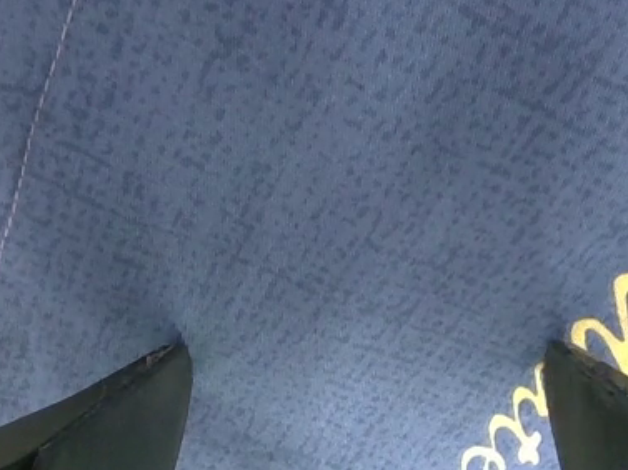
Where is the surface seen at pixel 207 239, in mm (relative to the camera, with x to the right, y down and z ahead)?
(-21, 1, 134)

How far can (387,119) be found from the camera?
0.12m

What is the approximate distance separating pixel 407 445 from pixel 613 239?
71 mm

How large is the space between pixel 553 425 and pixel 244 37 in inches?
3.96

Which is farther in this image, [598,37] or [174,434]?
[174,434]

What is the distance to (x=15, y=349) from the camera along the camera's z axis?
0.477 ft

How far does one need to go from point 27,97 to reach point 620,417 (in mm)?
115

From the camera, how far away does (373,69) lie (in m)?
0.12

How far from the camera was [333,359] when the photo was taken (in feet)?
0.48

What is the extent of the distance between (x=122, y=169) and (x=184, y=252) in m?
0.02

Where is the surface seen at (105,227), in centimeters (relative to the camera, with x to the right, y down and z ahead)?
(-4.1, -0.1, 13.3)

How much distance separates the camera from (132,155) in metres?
0.13

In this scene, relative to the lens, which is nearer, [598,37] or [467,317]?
[598,37]

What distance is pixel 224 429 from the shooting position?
0.16 metres

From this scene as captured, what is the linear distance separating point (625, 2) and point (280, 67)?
0.06 m

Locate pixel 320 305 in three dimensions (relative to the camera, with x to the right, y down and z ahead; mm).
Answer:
(2, 15, 141)

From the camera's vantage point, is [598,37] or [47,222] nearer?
[598,37]

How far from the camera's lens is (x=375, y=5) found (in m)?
0.11

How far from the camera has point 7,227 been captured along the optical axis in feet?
0.44

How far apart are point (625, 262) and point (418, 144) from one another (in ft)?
0.17

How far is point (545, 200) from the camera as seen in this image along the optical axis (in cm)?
12.6
